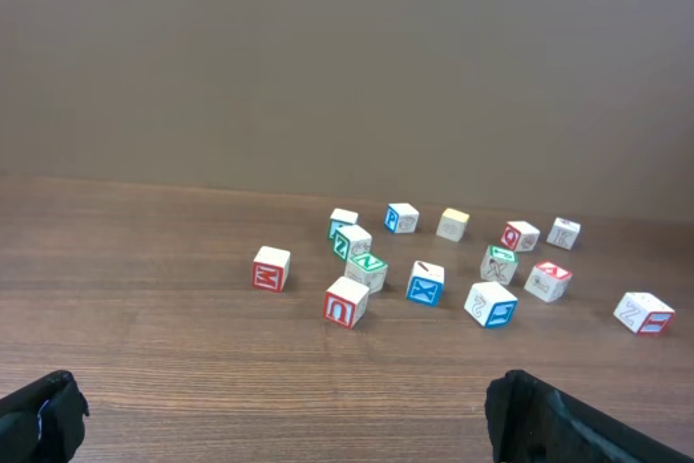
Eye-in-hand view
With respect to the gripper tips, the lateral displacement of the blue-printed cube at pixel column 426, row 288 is 13.1 cm to the right.
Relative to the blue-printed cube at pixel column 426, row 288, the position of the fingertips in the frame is lower.
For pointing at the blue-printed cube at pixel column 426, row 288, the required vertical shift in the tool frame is down.
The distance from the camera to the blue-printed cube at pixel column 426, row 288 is 42.1 cm.
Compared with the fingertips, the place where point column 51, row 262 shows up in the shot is higher.
